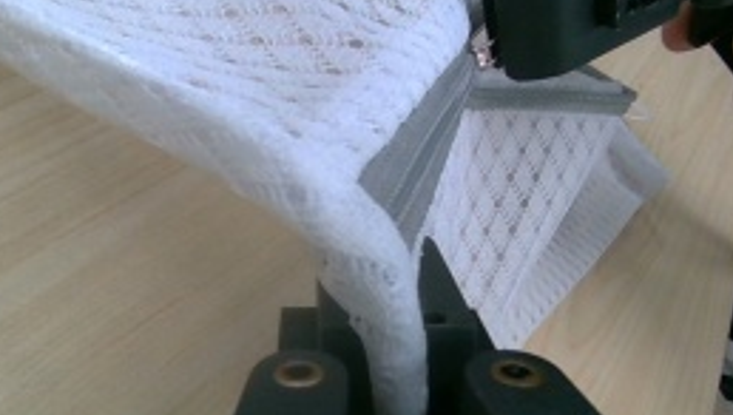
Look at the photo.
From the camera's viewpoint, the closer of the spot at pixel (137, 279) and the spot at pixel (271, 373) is the spot at pixel (271, 373).
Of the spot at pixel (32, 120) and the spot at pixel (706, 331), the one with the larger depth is the spot at pixel (706, 331).
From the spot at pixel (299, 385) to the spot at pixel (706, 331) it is 10.7 inches.
